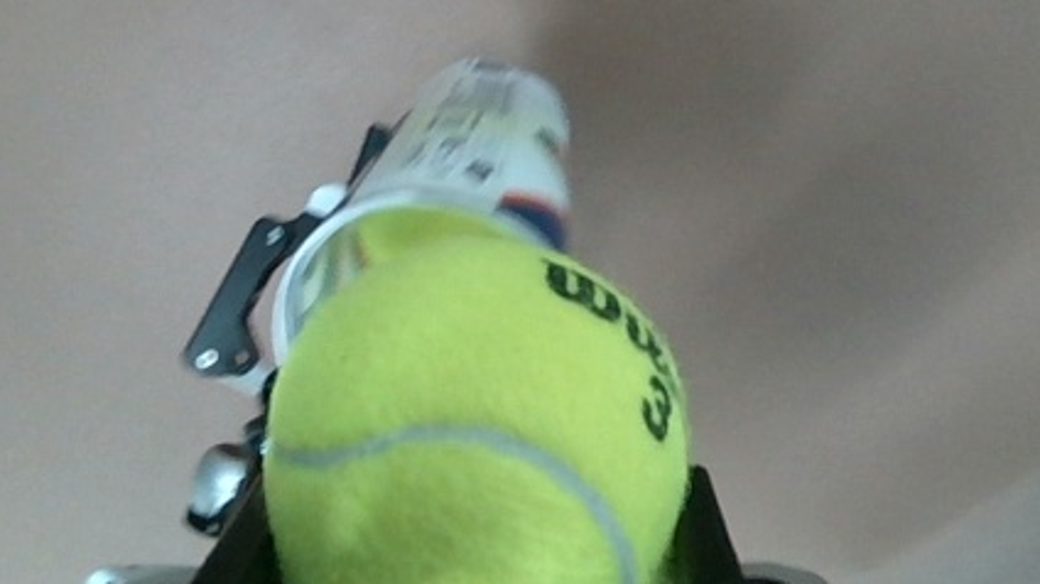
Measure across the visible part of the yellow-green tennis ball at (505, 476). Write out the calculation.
Physical size ≈ 5.8 cm
Endpoints: (266, 476), (685, 476)
Apparent size = 685 − 266 = 419 px
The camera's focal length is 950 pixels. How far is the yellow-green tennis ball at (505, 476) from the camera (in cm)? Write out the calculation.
Distance from the camera = focal length × physical size / apparent size = 950 × 5.8 / 419 = 13.2 cm
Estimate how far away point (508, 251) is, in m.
0.14
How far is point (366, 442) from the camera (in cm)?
12.3
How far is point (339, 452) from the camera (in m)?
0.12
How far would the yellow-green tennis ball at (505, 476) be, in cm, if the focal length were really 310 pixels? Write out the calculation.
Distance from the camera = focal length × physical size / apparent size = 310 × 5.8 / 419 = 4.3 cm
